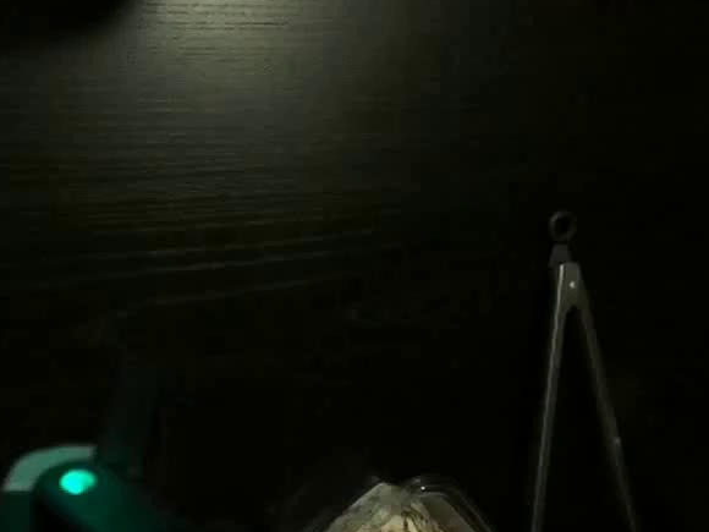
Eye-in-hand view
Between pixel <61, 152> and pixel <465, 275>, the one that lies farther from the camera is pixel <465, 275>.
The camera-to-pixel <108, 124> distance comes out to fifty-three centimetres.
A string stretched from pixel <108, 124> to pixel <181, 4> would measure nine centimetres.
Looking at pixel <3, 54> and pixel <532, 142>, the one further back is pixel <532, 142>.
